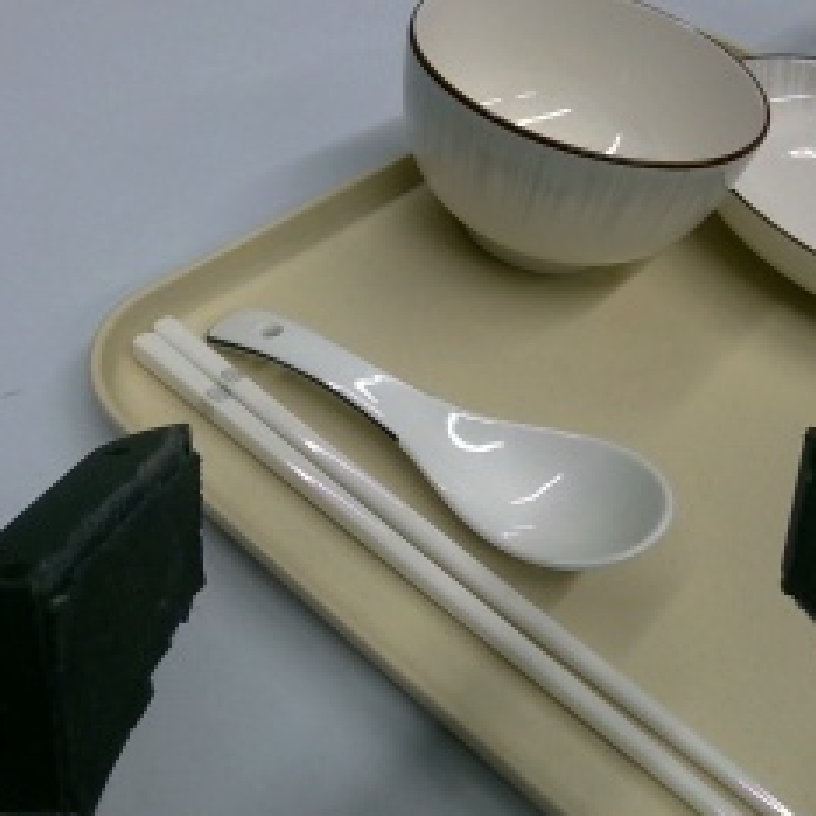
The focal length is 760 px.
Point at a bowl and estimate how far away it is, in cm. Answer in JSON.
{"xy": [583, 110], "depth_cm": 28.1}
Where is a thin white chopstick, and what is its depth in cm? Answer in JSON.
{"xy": [436, 544], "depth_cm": 19.0}
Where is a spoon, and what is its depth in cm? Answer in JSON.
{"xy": [558, 495], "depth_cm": 19.5}
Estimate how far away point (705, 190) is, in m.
0.222
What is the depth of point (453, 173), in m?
0.234
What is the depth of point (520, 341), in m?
0.244
